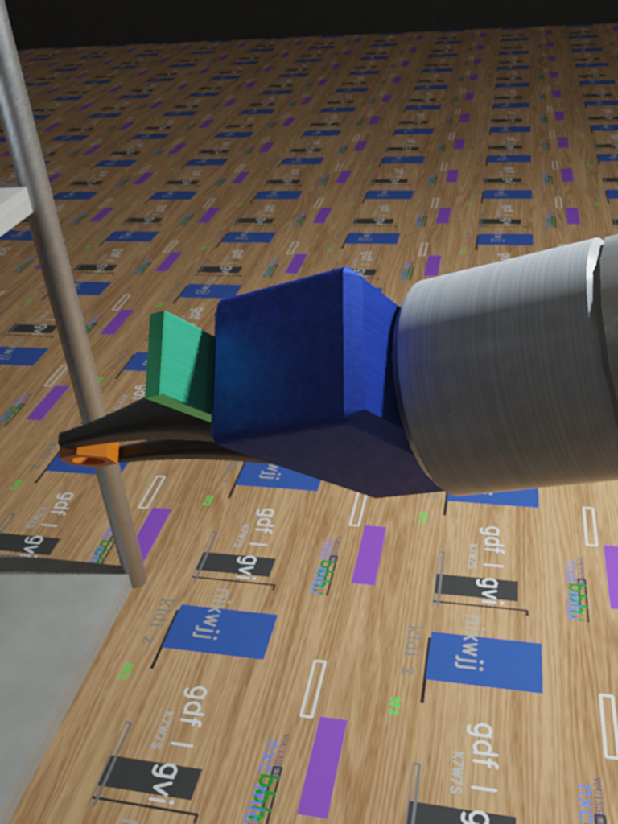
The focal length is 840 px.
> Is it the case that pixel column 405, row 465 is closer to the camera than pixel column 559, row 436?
no
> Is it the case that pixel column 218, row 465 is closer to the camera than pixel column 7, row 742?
no
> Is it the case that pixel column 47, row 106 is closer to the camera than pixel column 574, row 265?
no
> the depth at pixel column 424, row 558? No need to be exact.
The estimated depth of pixel column 424, row 558 from the camera is 68 cm.
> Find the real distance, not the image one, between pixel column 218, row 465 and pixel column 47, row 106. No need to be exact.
The estimated distance from pixel column 47, row 106 to pixel column 218, row 465 is 173 cm.
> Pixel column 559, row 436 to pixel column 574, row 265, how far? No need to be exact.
From pixel column 559, row 436 to pixel column 574, row 265 it is 4 cm.
